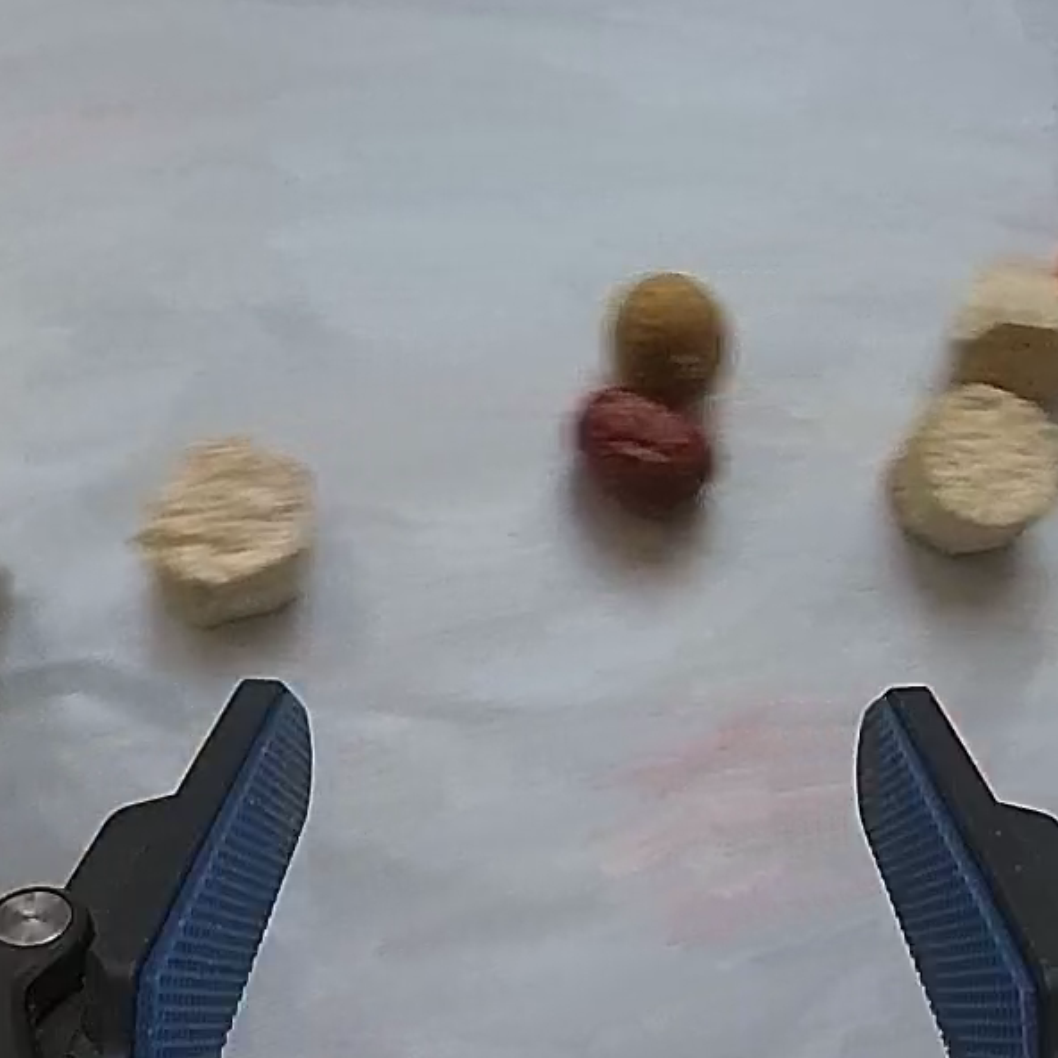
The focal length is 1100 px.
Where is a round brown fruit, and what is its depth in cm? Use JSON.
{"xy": [647, 451], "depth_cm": 19.0}
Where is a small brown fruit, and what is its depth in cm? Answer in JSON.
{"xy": [667, 322], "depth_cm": 19.7}
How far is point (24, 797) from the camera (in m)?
0.17
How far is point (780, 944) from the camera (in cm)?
16.8
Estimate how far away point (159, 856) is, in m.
0.08
